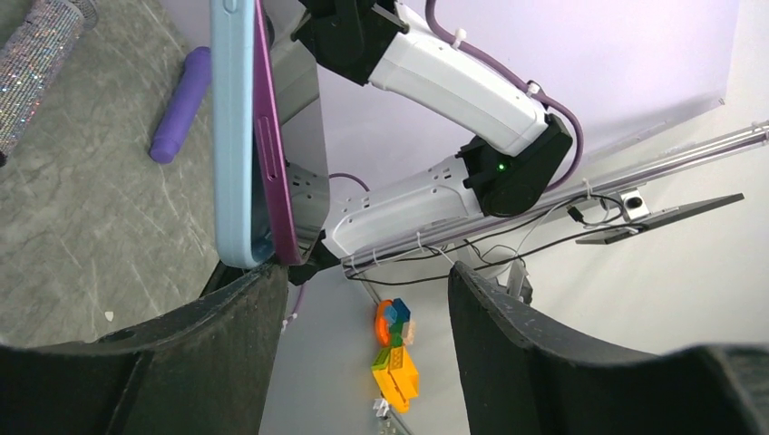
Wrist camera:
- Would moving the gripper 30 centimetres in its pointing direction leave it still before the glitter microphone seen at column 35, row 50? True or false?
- False
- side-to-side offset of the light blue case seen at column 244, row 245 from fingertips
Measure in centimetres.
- Left 3.8 centimetres
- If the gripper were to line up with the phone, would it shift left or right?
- Left
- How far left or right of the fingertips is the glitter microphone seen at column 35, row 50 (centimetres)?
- Left 29.9 centimetres
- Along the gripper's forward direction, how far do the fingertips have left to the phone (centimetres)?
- 0.7 centimetres
